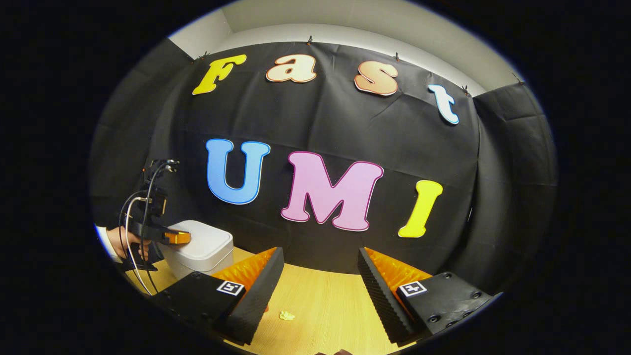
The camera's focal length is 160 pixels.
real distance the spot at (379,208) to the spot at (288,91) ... 0.754 m
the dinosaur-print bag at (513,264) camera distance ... Dinosaur-print bag not found
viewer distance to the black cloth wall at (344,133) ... 0.645 m
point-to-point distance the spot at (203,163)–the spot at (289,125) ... 0.538 m
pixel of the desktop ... (320,301)
